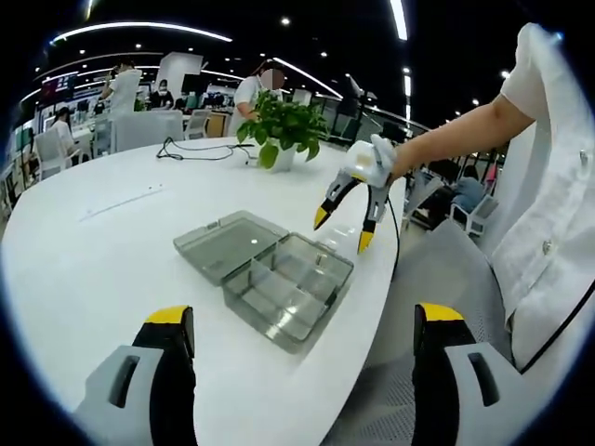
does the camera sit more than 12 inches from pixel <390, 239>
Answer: yes
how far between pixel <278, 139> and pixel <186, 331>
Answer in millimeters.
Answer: about 672 millimeters
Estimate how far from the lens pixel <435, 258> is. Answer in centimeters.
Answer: about 29.5 centimeters
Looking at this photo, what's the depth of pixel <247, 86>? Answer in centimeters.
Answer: about 127.0 centimeters
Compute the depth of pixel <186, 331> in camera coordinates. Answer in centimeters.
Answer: about 7.4 centimeters
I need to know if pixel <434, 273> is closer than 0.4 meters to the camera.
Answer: yes
